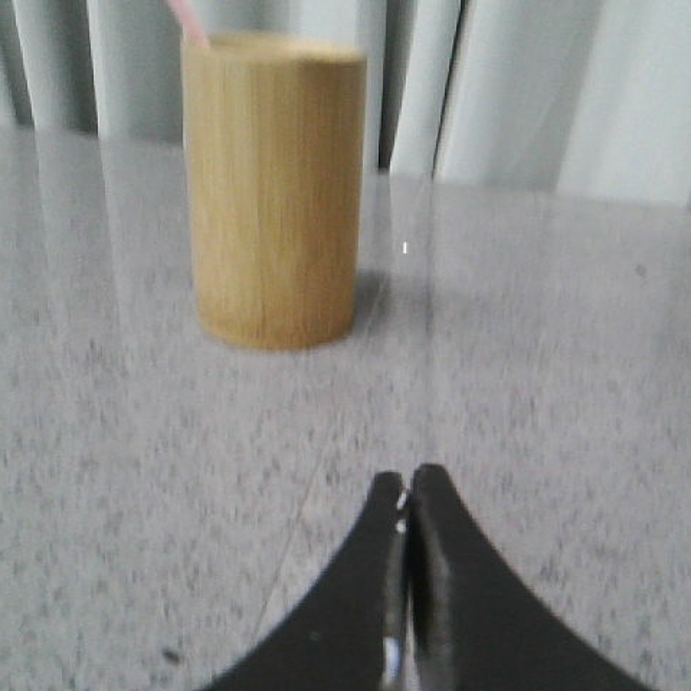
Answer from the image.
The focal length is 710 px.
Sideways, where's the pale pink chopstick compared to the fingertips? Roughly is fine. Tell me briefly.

95 mm left, approximately.

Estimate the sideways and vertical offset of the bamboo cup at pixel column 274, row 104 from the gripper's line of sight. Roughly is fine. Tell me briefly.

57 mm left and 55 mm up, then it's aligned.

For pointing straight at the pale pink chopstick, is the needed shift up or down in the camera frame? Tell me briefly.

Up, in the camera frame.

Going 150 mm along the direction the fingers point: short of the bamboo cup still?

Yes

